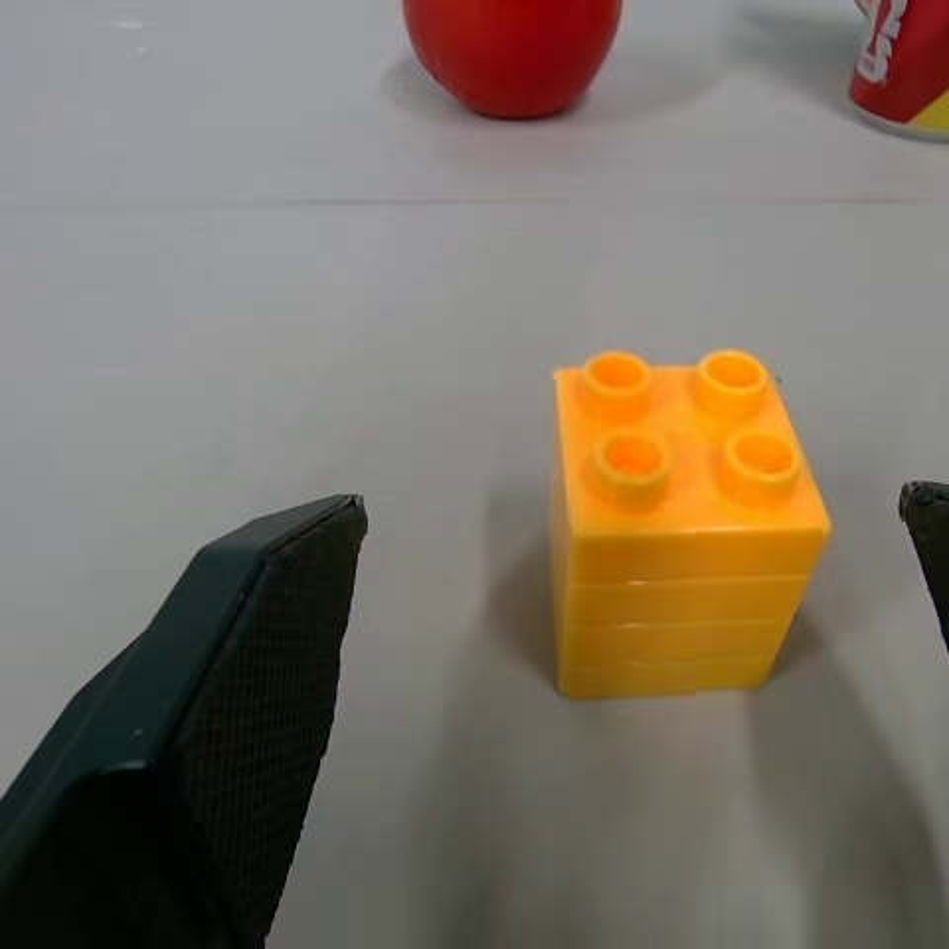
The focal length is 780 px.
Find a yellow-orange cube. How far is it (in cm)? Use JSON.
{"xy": [683, 522], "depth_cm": 9.8}
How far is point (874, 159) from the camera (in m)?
0.26
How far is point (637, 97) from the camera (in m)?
0.28
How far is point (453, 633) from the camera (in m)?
0.13
